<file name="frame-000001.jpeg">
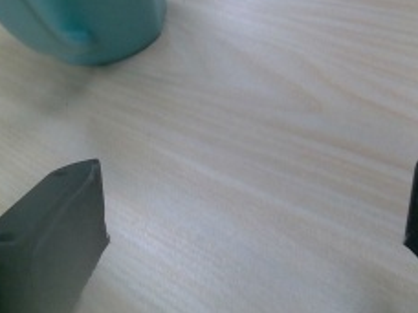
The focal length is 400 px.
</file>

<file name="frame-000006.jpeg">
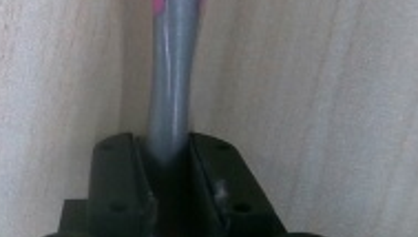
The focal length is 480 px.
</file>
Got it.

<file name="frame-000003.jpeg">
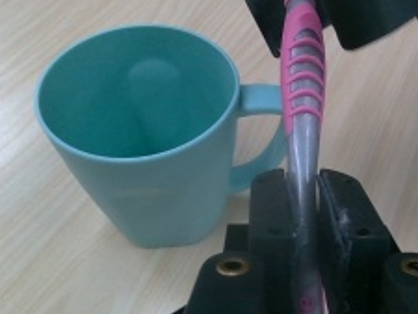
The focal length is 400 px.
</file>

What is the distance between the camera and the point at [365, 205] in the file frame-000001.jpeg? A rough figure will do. It's about 14 cm away.
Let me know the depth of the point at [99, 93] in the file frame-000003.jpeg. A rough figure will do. Roughly 22 cm.
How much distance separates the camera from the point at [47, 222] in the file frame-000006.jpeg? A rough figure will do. I'd estimate 11 cm.
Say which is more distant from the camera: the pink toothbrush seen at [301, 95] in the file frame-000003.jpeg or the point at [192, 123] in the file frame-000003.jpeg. I'd go with the point at [192, 123] in the file frame-000003.jpeg.
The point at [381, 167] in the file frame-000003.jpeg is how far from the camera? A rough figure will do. It's roughly 27 cm from the lens.
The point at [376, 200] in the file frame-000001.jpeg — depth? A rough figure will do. 14 cm.
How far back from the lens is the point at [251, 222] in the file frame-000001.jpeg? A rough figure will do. The camera is 14 cm from the point at [251, 222] in the file frame-000001.jpeg.
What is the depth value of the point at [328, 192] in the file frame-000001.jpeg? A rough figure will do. The camera is 14 cm from the point at [328, 192] in the file frame-000001.jpeg.
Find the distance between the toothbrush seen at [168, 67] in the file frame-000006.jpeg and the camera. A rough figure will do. Approximately 9 cm.
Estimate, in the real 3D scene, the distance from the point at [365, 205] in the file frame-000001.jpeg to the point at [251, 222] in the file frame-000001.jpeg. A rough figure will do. ~4 cm
